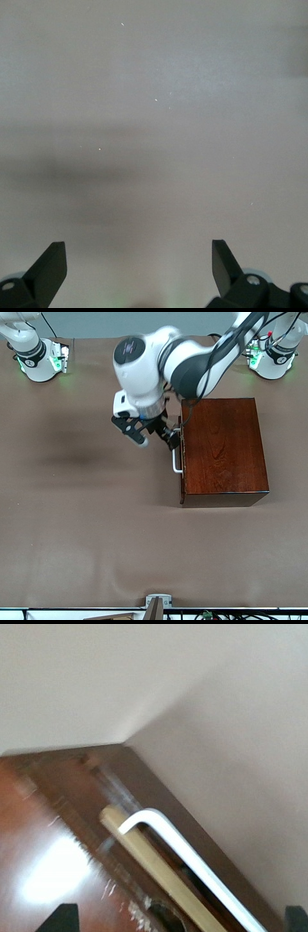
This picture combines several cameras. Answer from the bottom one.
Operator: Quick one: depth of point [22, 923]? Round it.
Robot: About 27 cm
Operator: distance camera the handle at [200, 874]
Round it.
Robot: About 28 cm
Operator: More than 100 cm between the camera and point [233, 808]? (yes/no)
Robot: No
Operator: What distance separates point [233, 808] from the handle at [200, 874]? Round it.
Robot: About 16 cm
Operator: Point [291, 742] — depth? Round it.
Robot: About 39 cm
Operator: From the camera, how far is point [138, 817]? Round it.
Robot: About 30 cm
